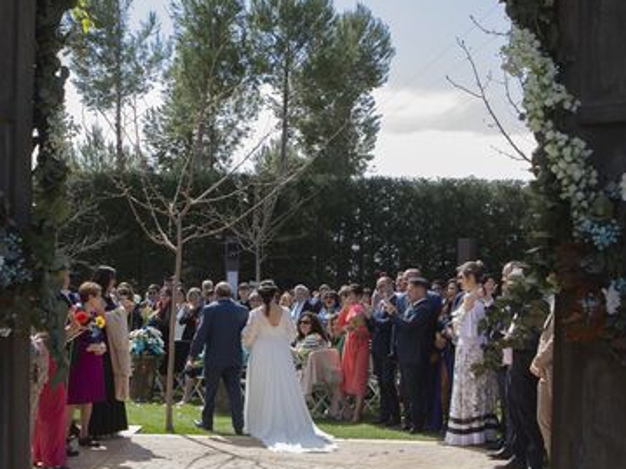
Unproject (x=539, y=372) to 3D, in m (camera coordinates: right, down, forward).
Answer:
(1.97, 1.20, 8.74)

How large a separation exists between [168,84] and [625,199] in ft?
104

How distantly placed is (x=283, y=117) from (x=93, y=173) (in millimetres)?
8301

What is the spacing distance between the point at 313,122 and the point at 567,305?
33445 mm

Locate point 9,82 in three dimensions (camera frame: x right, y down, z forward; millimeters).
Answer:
(-1279, -638, 4264)

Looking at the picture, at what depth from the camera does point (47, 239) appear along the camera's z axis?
418cm

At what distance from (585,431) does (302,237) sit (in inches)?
1089

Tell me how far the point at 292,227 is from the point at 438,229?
466 cm

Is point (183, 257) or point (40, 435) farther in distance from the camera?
point (183, 257)

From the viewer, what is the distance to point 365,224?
32089mm

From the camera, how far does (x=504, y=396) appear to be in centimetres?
1154

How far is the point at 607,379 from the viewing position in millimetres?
3998

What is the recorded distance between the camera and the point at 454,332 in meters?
13.2

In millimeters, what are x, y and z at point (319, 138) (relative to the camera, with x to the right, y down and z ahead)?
(246, -3451, 36747)

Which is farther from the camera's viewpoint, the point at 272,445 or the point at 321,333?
the point at 321,333

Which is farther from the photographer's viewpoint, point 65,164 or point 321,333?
point 321,333

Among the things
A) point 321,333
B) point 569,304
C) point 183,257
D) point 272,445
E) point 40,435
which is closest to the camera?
point 569,304

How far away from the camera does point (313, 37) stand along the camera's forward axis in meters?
37.5

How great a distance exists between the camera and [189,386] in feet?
56.7

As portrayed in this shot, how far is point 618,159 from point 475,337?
833 cm

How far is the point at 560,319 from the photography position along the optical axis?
4.00 meters

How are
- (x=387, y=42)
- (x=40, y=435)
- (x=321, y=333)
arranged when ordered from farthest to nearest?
1. (x=387, y=42)
2. (x=321, y=333)
3. (x=40, y=435)

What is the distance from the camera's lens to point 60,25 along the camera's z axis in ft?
15.1
